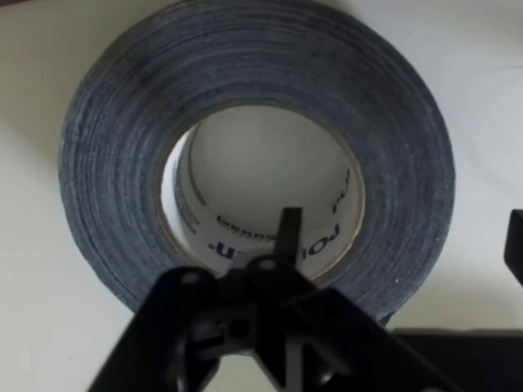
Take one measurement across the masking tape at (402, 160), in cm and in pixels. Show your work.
Real size ≈ 15.5 cm
Edges: (61, 144), (453, 164)
Size in the image = √((453 - 61)² + (164 - 144)²) = 393 px
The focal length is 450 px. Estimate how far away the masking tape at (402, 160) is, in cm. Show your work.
Distance from the camera = focal length · real size / size in the image = 450 · 15.5 / 393 = 17.7 cm
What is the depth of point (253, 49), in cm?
17.1
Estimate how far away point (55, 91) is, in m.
0.201
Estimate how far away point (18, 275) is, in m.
0.231
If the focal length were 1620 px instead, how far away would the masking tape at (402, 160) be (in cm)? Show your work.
Distance from the camera = focal length · real size / size in the image = 1620 · 15.5 / 393 = 63.9 cm
